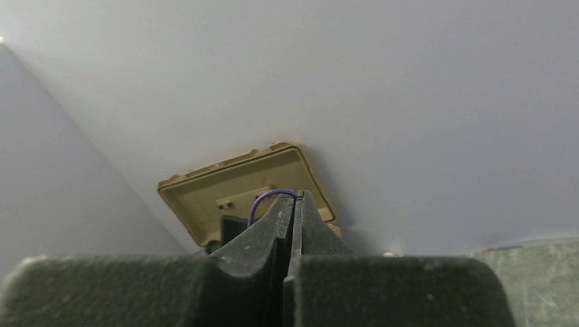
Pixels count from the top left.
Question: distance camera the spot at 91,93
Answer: In this image, the depth of the spot at 91,93 is roughly 864 millimetres.

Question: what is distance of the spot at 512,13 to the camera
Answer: Measured from the camera, the spot at 512,13 is 505 millimetres away.

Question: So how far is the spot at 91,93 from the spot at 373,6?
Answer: From the spot at 91,93 to the spot at 373,6 it is 706 millimetres.

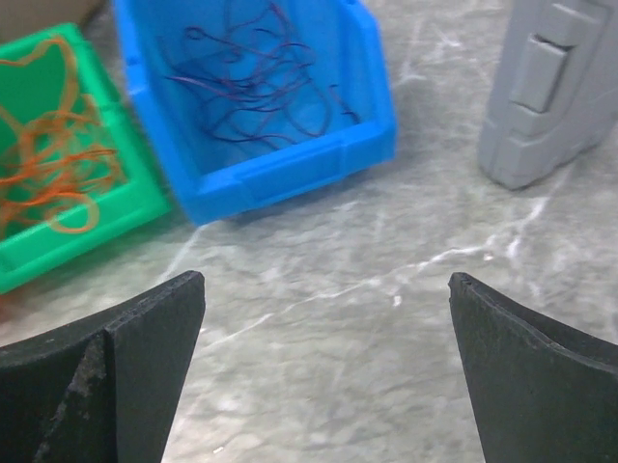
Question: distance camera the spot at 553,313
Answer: In this image, the depth of the spot at 553,313 is roughly 255 millimetres.

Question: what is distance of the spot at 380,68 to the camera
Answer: Measured from the camera, the spot at 380,68 is 263 millimetres away.

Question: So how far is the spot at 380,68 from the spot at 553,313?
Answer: From the spot at 380,68 to the spot at 553,313 it is 192 millimetres.

